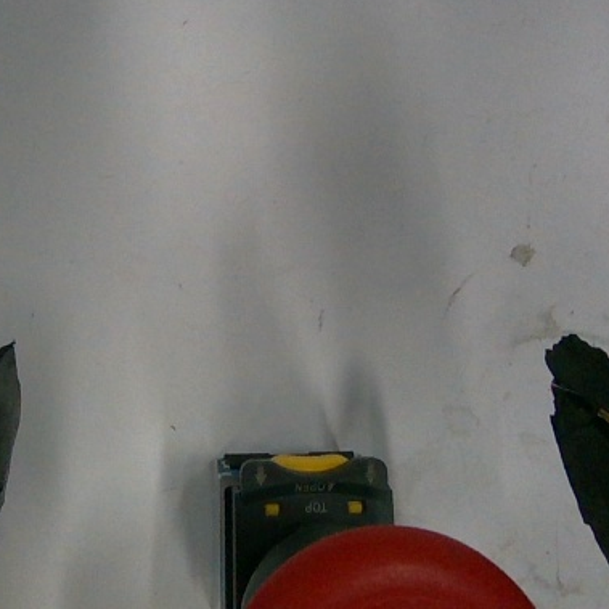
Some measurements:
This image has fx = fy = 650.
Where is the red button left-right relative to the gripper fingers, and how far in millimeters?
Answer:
9 millimeters right
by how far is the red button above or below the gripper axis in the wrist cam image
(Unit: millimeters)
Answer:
7 millimeters down
